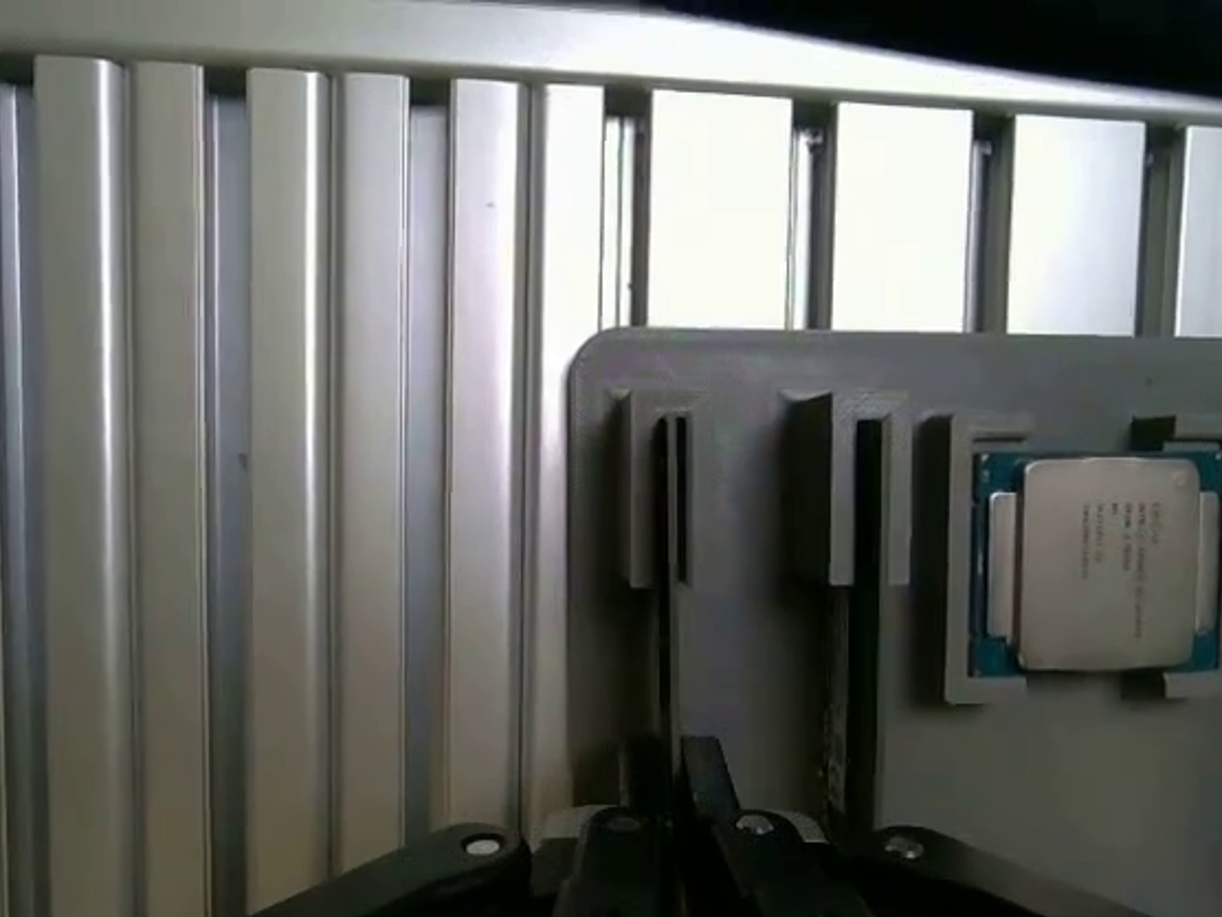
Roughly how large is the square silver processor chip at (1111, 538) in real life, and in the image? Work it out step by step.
Real size ≈ 4.2 cm
Opposite edges: (1107, 671), (1115, 457)
Size in the image = √((1115 - 1107)² + (671 - 457)²) = 214 px
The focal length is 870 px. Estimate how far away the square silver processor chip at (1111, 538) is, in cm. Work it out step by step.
Depth = focal length · real size / size in the image = 870 · 4.2 / 214 = 17.1 cm
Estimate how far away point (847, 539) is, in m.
0.156
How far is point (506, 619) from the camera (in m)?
0.182
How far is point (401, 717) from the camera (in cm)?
18.2
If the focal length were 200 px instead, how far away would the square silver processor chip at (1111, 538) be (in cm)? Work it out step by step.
Depth = focal length · real size / size in the image = 200 · 4.2 / 214 = 3.9 cm
